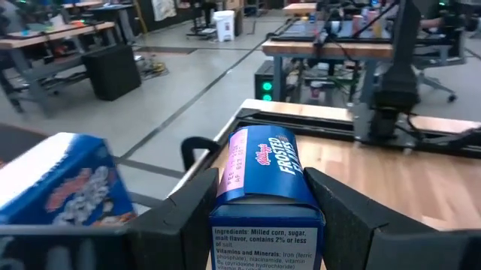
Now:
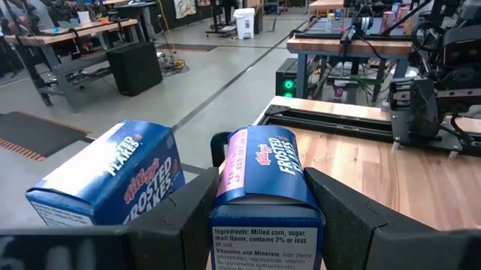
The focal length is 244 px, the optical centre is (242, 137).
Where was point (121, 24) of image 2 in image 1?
[96, 27]
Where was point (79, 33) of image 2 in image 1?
[51, 36]
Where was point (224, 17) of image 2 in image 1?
[204, 20]
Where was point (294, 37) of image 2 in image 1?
[270, 40]
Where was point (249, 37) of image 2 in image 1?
[230, 39]
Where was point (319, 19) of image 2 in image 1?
[294, 22]
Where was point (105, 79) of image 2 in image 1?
[81, 83]
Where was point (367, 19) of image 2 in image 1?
[337, 22]
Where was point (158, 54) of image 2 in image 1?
[137, 57]
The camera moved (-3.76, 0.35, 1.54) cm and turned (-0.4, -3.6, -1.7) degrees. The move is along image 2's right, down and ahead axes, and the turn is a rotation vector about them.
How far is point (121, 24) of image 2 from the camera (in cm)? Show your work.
In image 1: (96, 27)
Lens distortion: small
Corrected for the turn = (96, 27) rotated by (0.4, 3.6, 1.7) degrees = (119, 25)
Parallax in x = 119 − 121 = -2 px, too small to triangulate
Depth by eye ≈ 323.6 cm
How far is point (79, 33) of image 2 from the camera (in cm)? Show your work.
In image 1: (51, 36)
Lens distortion: small
Corrected for the turn = (51, 36) rotated by (0.4, 3.6, 1.7) degrees = (77, 33)
Parallax in x = 77 − 79 = -2 px, too small to triangulate
Depth by eye ≈ 271.9 cm
